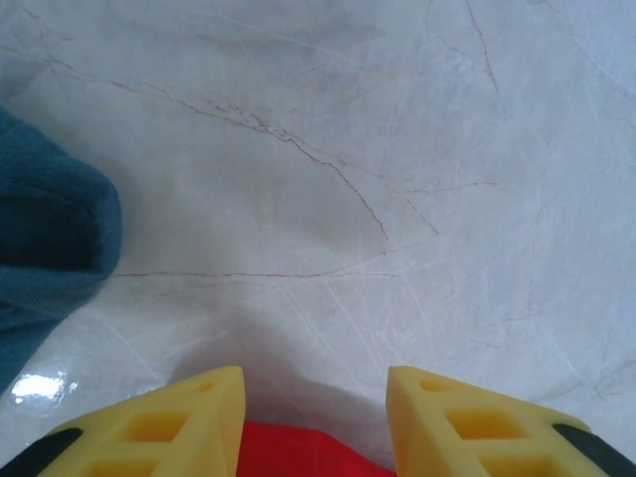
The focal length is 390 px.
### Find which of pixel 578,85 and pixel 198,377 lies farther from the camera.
My answer is pixel 578,85.

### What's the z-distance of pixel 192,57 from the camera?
Around 94 millimeters.

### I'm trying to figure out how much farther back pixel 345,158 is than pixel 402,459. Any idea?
The gap is 29 millimeters.

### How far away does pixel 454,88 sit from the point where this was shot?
That's 112 millimeters.

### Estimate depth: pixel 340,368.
The camera is 125 millimeters from pixel 340,368.

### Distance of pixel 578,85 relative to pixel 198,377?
About 139 millimeters apart.

